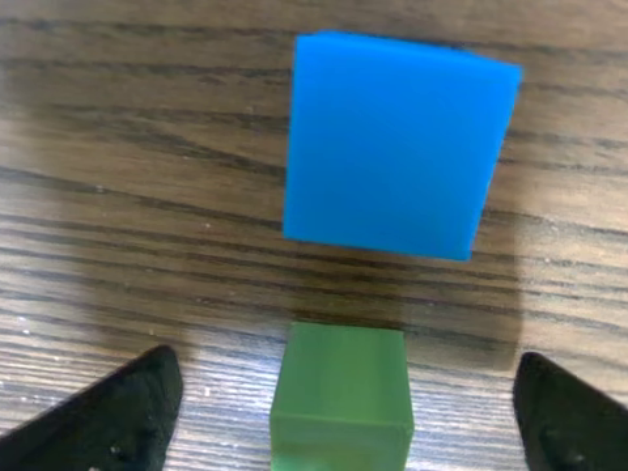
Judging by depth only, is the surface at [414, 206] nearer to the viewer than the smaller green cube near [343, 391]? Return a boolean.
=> True
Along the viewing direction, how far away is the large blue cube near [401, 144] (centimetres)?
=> It's about 5.2 centimetres away.
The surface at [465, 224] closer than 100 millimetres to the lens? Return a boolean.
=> True
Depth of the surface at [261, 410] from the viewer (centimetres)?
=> It's roughly 11.3 centimetres from the lens.
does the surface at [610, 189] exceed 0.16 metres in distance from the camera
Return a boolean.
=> False
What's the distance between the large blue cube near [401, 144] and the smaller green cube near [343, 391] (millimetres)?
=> Straight line: 50 millimetres.
